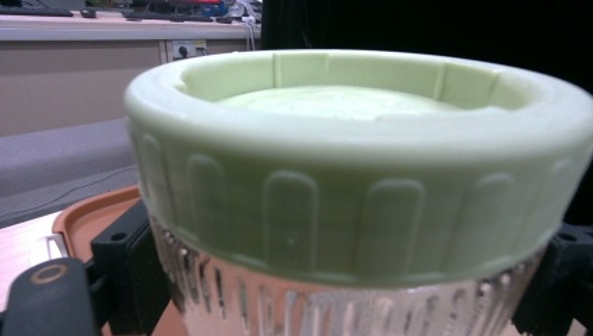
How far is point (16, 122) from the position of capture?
1.187 metres

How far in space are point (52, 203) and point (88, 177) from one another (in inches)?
8.33

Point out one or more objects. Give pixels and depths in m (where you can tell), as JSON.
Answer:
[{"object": "lid", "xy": [350, 153], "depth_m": 0.042}, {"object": "ribbed glass jar", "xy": [336, 308]}]

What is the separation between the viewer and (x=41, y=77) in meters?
1.167

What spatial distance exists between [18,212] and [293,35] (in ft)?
4.640

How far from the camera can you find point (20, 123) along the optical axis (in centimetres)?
119.9

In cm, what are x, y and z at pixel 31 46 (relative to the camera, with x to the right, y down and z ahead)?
(-97.4, -44.6, 110.9)

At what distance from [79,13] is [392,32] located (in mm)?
1363

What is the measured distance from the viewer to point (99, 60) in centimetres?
125.0

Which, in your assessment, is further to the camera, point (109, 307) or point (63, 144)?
point (63, 144)

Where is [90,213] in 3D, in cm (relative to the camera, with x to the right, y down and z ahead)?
(-16.3, 3.6, 23.7)

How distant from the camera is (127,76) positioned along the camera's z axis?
52.65 inches

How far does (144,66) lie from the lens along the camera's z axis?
4.457 feet

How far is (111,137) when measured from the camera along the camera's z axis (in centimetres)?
168.6

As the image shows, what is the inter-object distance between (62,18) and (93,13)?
0.177 metres

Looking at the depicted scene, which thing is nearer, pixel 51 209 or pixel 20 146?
pixel 51 209

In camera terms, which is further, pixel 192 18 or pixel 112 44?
pixel 192 18

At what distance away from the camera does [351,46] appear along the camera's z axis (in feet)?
4.182
